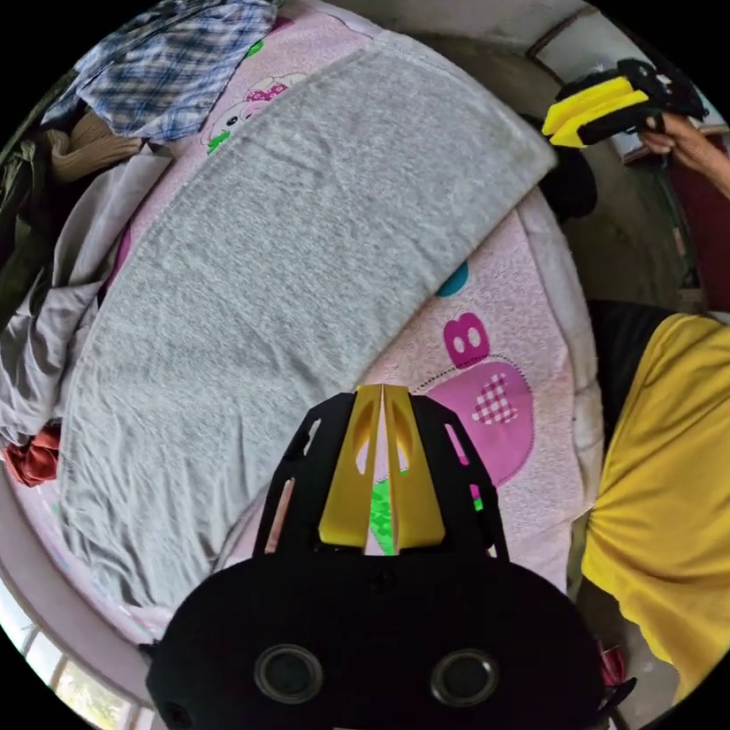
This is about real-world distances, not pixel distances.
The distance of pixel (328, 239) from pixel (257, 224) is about 7.2 centimeters.
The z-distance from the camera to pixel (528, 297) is 21.0 centimeters.
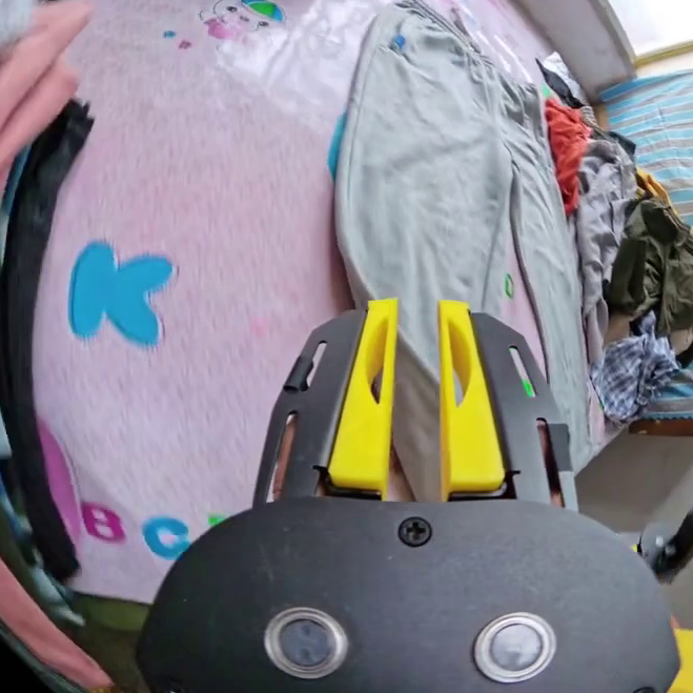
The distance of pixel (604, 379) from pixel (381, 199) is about 98.2 centimeters.
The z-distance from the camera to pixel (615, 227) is 59.0 centimeters.
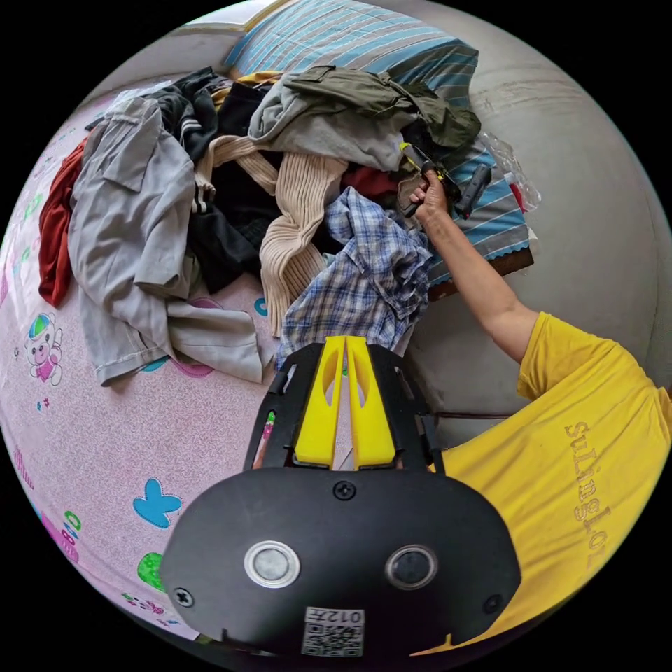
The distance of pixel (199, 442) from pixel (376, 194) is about 65.1 centimeters.
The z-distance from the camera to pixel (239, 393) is 31.9 centimeters.
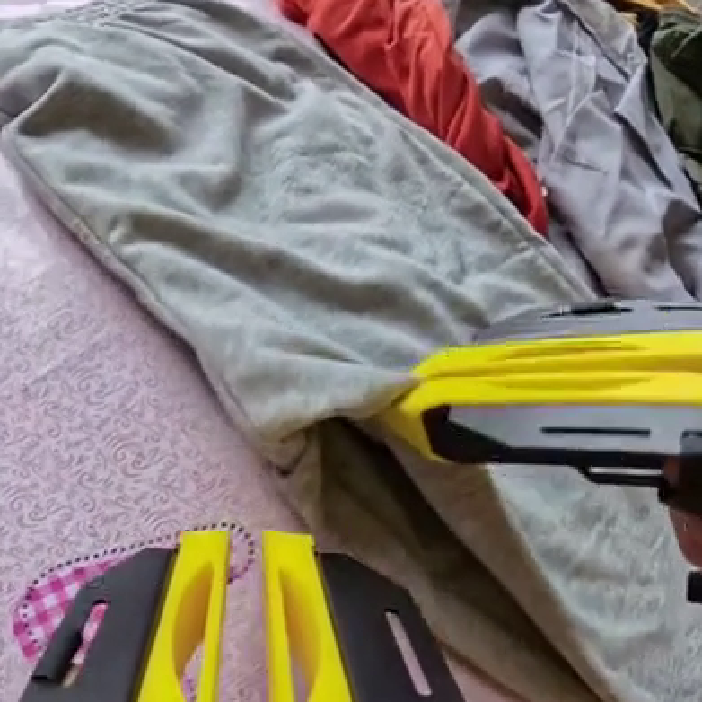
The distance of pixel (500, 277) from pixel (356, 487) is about 22.9 centimeters.
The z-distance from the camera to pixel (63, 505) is 18.3 centimeters.
